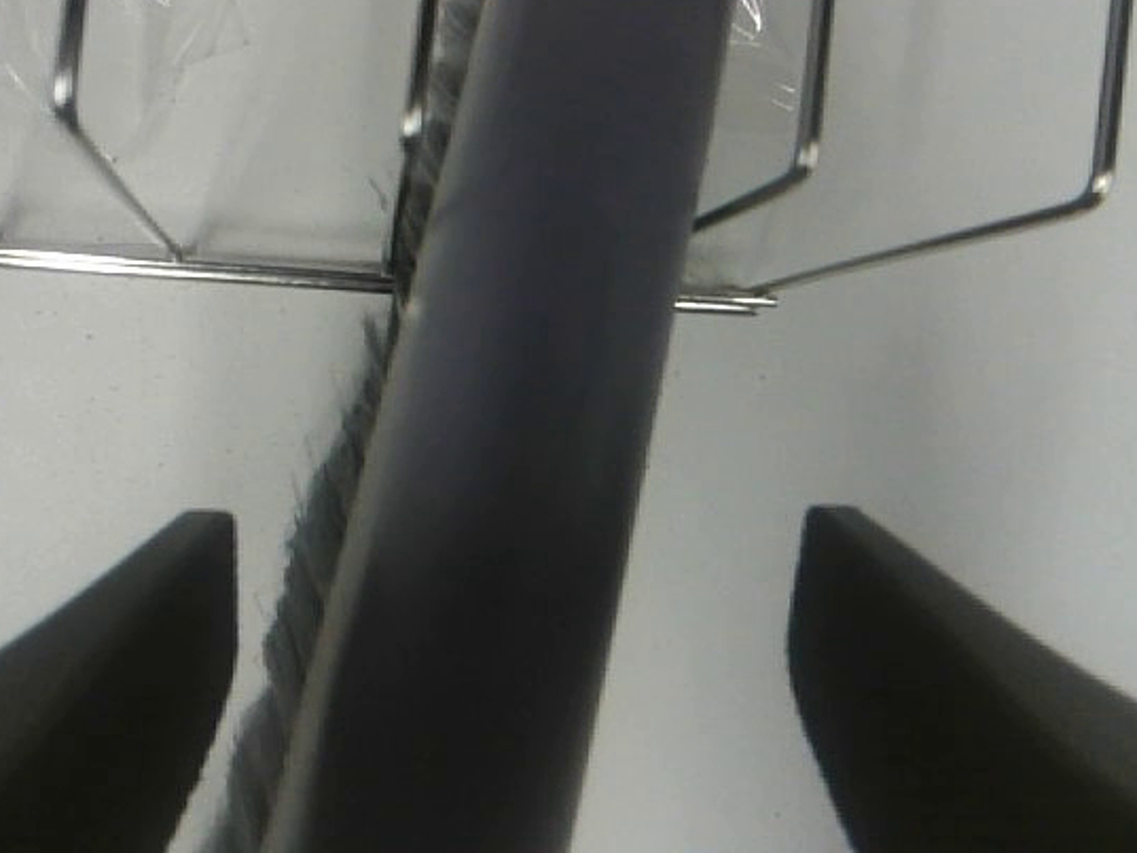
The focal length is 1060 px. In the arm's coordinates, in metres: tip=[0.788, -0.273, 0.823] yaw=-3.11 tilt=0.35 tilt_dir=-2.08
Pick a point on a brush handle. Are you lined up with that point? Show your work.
Brush handle: at (441, 735)
Spot straight below the gripper: (516, 582)
Gap right in the image ≈ -0.010 m
Gap up in the image ≈ -0.009 m
Image right, in the arm's axes = (cos(yaw), sin(yaw)) = (cos(-3.11), sin(-3.11)) = (-1.000, -0.032)
Image up, in the arm's axes = (-sin(yaw), cos(yaw)) = (0.032, -1.000)
Move = gap right × image right + gap up × image up = -0.010 × (-1.000, -0.032) + (-0.009) × (0.032, -1.000) = (0.010, 0.009) m
New position = tip + move = (0.788, -0.273) + (0.010, 0.009) = (0.798, -0.264) m
Distance to move = √(0.010² + 0.009²) = 0.013 m
Lined up (within 0.02 m)? 0.013 < 0.02, so yes
